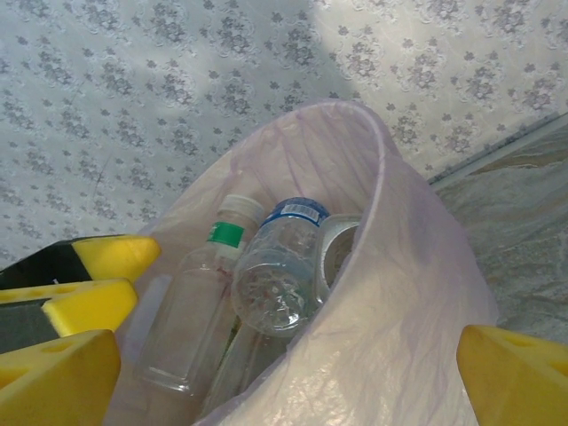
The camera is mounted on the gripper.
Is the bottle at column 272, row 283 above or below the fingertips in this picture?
Above.

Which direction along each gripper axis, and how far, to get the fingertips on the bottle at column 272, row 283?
Left by 0.008 m, down by 0.059 m, forward by 0.106 m.

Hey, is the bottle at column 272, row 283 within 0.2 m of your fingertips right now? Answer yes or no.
Yes.

